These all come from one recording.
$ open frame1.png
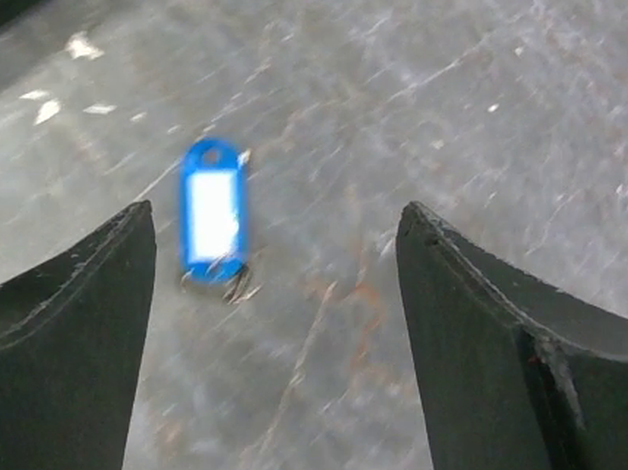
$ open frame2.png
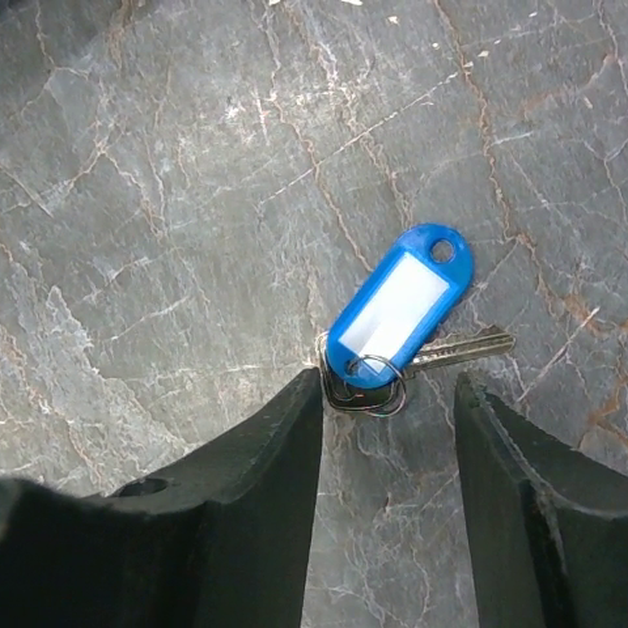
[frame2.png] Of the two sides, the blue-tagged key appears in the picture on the right.
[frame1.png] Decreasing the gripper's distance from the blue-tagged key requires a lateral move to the left.
